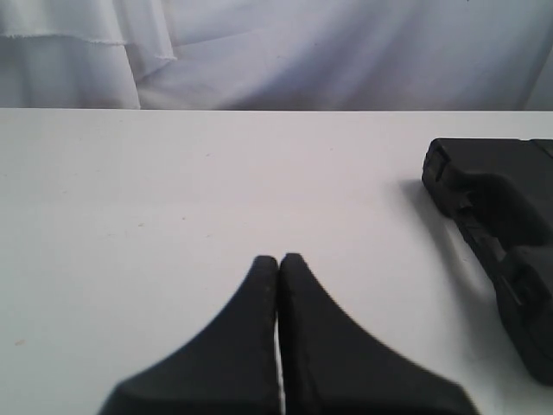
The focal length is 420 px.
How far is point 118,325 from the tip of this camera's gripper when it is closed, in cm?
24.9

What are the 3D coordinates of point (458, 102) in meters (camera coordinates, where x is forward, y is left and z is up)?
(0.887, -0.380, 0.178)

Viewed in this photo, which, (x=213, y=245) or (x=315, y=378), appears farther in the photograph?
(x=213, y=245)

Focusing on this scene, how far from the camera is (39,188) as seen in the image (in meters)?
0.481

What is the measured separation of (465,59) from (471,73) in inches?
1.36

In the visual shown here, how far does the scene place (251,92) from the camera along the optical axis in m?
0.874

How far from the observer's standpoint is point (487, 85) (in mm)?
862

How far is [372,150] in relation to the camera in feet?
1.846

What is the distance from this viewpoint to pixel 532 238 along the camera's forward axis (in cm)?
34.7

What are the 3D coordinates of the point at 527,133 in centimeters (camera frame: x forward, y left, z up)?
(60.6, -35.6, 7.7)

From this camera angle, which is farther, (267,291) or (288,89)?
(288,89)

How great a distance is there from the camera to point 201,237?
412mm

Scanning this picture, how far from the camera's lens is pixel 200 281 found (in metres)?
0.363

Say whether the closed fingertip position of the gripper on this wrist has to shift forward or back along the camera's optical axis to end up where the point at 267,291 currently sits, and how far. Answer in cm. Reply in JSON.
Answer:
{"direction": "back", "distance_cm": 2.7}

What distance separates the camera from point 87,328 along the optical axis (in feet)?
1.059

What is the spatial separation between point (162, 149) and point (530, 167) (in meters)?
0.424

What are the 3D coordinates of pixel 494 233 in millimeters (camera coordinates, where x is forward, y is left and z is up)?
(393, -201, -41)

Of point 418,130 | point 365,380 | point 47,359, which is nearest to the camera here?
point 365,380

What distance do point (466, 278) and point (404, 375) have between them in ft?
1.129

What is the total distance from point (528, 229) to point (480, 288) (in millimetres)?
62

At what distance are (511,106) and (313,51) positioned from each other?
1.408 ft

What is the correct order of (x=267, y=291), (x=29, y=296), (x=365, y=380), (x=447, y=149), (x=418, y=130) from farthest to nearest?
(x=418, y=130), (x=447, y=149), (x=29, y=296), (x=267, y=291), (x=365, y=380)

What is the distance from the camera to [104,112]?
659mm

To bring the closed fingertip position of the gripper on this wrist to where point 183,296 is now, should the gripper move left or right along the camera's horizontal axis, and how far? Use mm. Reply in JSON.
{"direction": "left", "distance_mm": 76}

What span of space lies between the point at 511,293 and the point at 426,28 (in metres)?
0.639

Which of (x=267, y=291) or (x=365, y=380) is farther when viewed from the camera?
(x=267, y=291)

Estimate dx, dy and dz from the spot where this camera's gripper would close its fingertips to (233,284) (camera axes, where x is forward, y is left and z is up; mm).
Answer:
(241, 37, -49)
